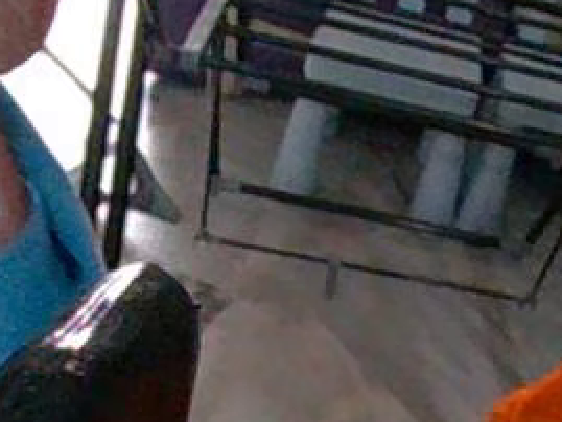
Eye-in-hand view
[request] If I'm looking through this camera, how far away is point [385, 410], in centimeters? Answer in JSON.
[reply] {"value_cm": 112}
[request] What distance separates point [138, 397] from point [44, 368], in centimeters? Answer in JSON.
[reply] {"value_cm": 1}
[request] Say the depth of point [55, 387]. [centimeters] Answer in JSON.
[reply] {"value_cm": 7}
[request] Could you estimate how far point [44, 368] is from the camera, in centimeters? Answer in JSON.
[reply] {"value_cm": 8}
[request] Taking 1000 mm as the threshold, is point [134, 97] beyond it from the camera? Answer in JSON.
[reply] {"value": false}
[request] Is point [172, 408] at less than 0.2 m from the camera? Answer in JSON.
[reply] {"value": true}
